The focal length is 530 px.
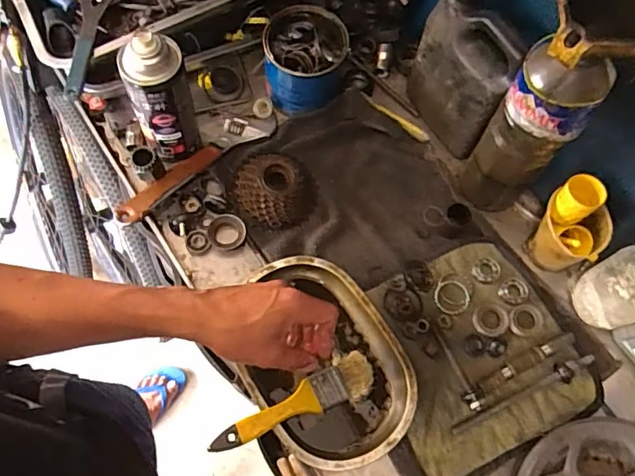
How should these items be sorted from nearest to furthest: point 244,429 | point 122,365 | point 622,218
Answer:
point 244,429 → point 622,218 → point 122,365

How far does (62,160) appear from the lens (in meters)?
1.062

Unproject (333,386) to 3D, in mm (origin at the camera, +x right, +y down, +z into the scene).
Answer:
(16, 151, 539)

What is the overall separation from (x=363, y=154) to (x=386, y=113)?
0.066m

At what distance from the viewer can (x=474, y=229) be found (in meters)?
0.647

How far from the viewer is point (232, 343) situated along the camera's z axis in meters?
0.442

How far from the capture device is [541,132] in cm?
48.8

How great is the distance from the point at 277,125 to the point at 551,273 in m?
0.382

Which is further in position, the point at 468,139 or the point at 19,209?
the point at 19,209

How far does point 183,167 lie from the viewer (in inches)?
24.65

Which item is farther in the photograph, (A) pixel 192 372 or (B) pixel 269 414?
(A) pixel 192 372

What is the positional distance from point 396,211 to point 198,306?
12.11 inches

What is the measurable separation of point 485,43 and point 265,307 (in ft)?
1.158

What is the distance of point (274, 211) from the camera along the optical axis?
61.9cm

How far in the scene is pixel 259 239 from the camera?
24.80 inches

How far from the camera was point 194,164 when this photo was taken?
630mm

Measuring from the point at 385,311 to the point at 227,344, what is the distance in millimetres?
228

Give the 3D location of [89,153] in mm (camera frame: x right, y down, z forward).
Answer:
(-453, -167, 1038)

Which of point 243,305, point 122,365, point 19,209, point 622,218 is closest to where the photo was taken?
point 243,305

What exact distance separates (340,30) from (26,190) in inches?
35.31

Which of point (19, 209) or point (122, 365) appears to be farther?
point (122, 365)

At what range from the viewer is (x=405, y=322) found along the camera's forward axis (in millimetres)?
596

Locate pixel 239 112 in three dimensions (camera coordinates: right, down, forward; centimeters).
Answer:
(-10.1, -16.1, 68.2)
